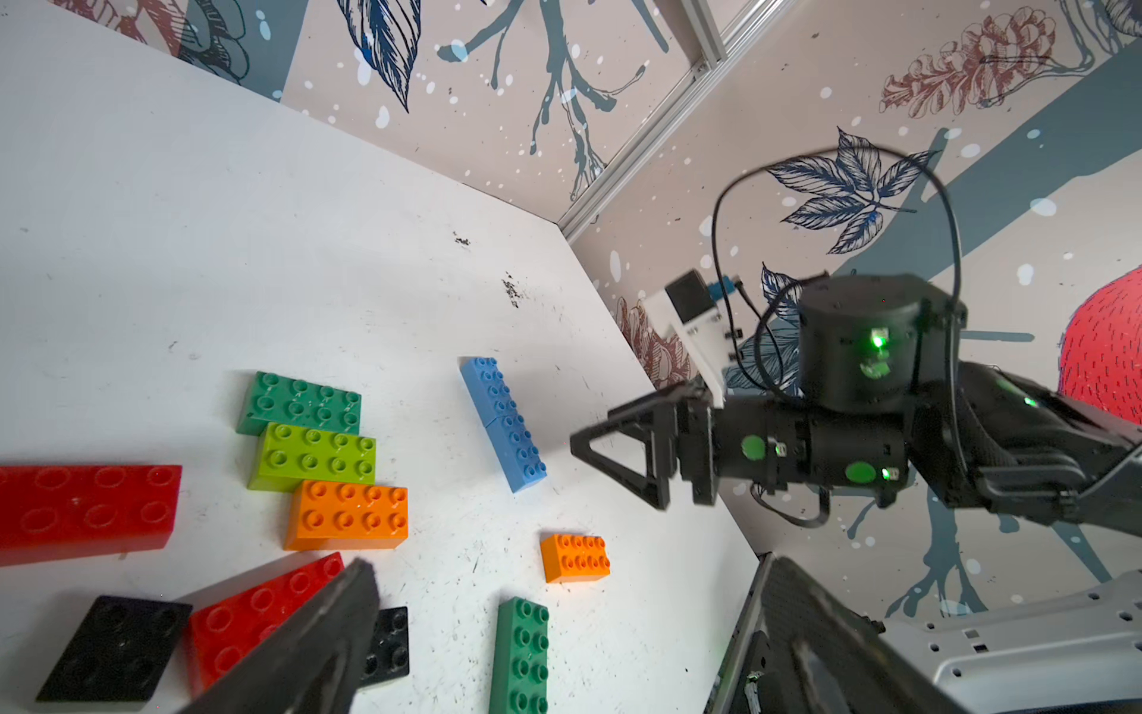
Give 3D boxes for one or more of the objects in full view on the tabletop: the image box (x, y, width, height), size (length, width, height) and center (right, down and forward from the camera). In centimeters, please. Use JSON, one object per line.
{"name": "lime green toy brick", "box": [237, 372, 125, 64], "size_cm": [6.3, 3.1, 2.4], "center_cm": [-17.5, 3.4, 26.1]}
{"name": "orange toy brick", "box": [541, 534, 69, 49], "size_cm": [6.3, 3.3, 2.1], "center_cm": [0.3, 17.0, 36.0]}
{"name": "blue toy brick", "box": [486, 414, 61, 79], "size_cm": [6.4, 2.7, 2.3], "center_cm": [-5.2, 8.4, 38.0]}

